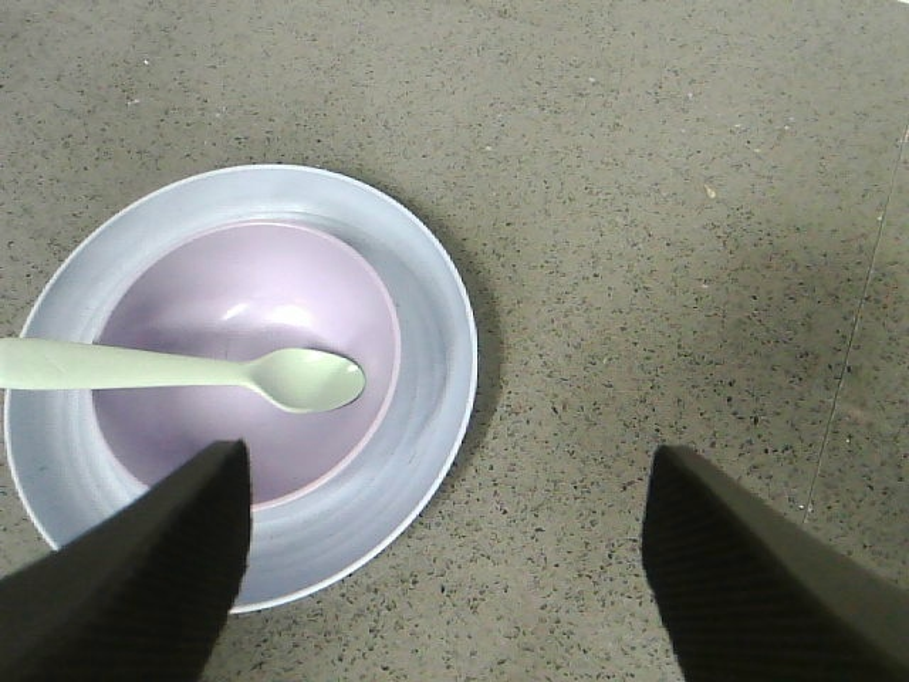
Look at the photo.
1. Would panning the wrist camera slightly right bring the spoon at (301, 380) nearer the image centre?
no
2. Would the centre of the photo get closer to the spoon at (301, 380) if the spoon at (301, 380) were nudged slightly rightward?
yes
